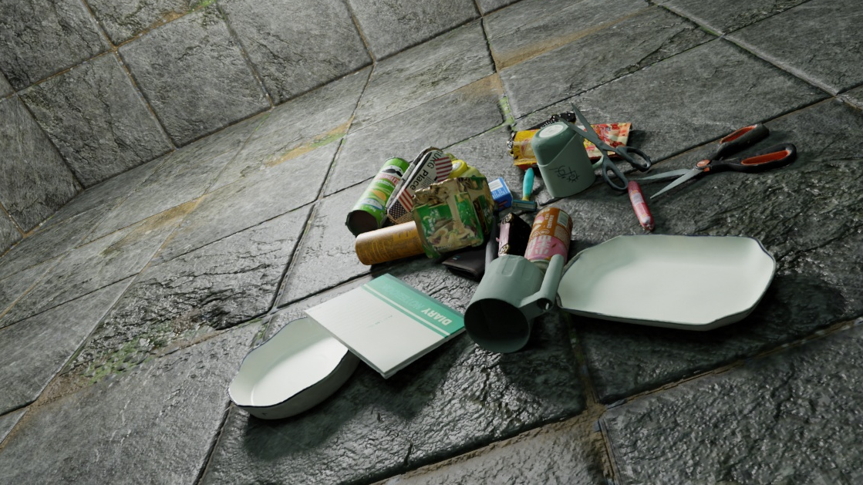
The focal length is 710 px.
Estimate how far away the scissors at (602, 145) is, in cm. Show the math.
Opposite edges: (572, 110), (651, 165)
True size across the view ≈ 15.4 cm
Size in pixels = sqrt((651 - 572)^2 + (165 - 110)^2) = 96 px
Depth = focal length * true size / size in pixels = 710 * 15.4 / 96 = 113.9 cm
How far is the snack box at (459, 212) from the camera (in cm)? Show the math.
Opposite edges: (416, 226), (495, 203)
True size across the view ≈ 13.4 cm
Size in pixels = sqrt((495 - 416)^2 + (226 - 203)^2) = 82 px
Depth = focal length * true size / size in pixels = 710 * 13.4 / 82 = 116.0 cm
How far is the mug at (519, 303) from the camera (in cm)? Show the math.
Opposite edges: (555, 254), (507, 353)
True size across the view ≈ 13.6 cm
Size in pixels = sqrt((555 - 507)^2 + (353 - 254)^2) = 110 px
Depth = focal length * true size / size in pixels = 710 * 13.6 / 110 = 87.8 cm
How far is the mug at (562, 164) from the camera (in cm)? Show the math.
Opposite edges: (551, 124), (575, 194)
True size across the view ≈ 12.4 cm
Size in pixels = sqrt((575 - 551)^2 + (194 - 124)^2) = 74 px
Depth = focal length * true size / size in pixels = 710 * 12.4 / 74 = 119.0 cm
